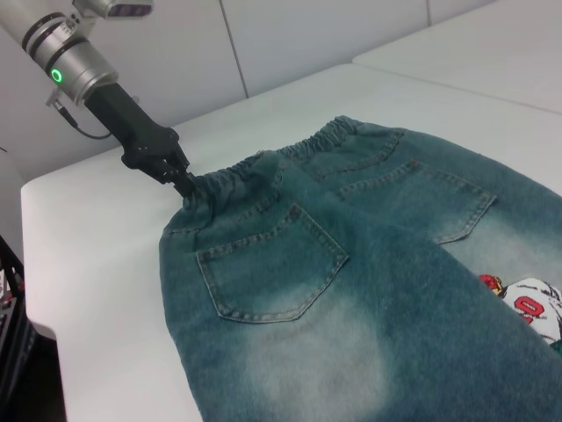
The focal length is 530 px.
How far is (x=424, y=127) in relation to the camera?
650 millimetres

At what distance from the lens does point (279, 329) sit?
399mm

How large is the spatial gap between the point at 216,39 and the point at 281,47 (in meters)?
0.118

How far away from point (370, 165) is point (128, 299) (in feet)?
0.942

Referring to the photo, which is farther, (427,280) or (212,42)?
(212,42)

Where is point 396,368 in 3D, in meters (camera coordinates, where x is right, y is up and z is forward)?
(0.069, -0.098, 0.335)

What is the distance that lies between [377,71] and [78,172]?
0.502 metres

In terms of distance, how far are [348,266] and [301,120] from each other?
38.6 centimetres

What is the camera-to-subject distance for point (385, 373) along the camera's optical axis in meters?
0.336

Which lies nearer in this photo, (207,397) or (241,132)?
(207,397)

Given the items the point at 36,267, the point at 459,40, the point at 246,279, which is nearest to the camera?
the point at 246,279

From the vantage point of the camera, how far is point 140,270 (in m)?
0.525

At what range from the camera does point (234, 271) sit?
476 millimetres

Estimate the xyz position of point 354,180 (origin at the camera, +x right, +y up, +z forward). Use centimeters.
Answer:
(7.2, 3.4, 56.5)

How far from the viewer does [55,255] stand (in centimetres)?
59.7

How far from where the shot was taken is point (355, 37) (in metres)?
0.981

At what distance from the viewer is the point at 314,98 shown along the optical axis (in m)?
0.848

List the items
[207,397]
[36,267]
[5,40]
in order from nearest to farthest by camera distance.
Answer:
1. [207,397]
2. [36,267]
3. [5,40]

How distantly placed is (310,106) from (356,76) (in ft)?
0.424

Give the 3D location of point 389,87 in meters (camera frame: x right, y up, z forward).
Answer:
(0.155, 0.188, 0.802)

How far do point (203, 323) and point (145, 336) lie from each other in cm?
5.0

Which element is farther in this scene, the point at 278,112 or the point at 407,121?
the point at 278,112

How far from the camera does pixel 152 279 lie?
0.505m
